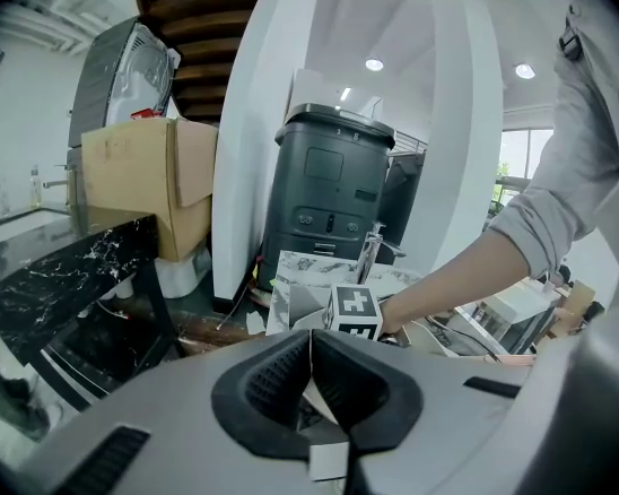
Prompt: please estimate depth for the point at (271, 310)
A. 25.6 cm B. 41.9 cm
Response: A. 25.6 cm

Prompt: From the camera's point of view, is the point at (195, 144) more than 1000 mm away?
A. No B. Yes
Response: A. No

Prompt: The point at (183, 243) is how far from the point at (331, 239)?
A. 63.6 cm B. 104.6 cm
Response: A. 63.6 cm

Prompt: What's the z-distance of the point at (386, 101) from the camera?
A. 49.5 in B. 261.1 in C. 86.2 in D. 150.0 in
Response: D. 150.0 in

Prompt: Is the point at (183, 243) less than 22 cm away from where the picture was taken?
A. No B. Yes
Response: A. No

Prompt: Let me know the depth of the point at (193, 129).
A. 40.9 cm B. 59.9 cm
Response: A. 40.9 cm

